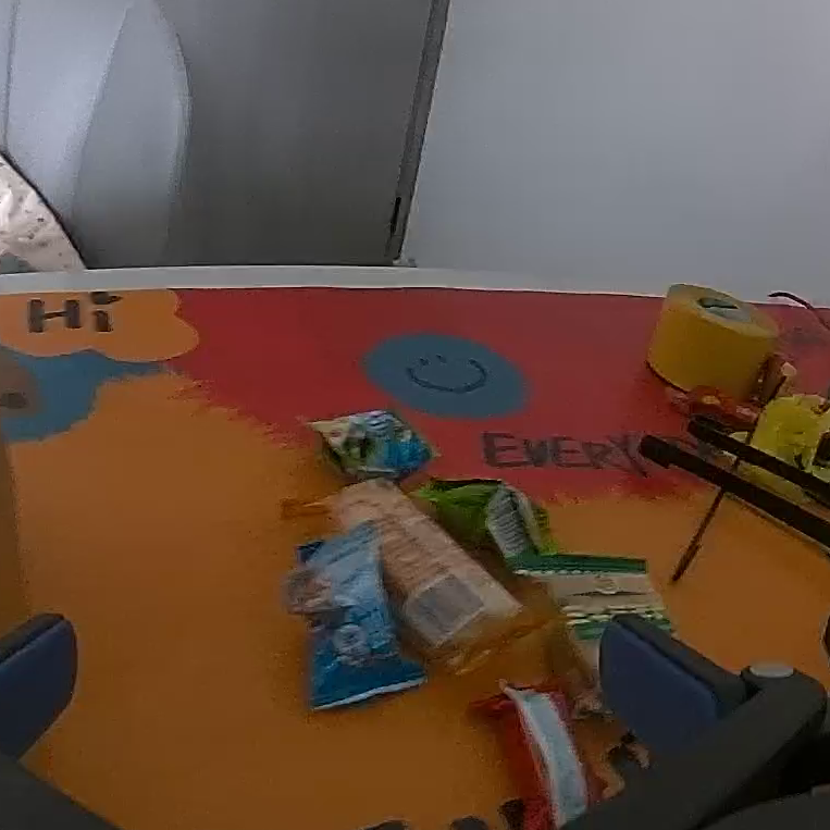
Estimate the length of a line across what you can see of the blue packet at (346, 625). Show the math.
Real span ≈ 5.8 cm
Edges: (318, 541), (370, 698)
Span in pixels = √((370 − 318)² + (698 − 541)²) = 165 px
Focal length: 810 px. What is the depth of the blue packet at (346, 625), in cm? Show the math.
Distance from the camera = focal length × real span ÷ span in pixels = 810 × 5.8 ÷ 165 = 28.5 cm
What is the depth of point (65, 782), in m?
0.228
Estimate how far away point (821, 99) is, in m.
0.794
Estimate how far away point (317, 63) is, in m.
1.841
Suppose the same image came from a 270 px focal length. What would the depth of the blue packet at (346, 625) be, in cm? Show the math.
Distance from the camera = focal length × real span ÷ span in pixels = 270 × 5.8 ÷ 165 = 9.5 cm
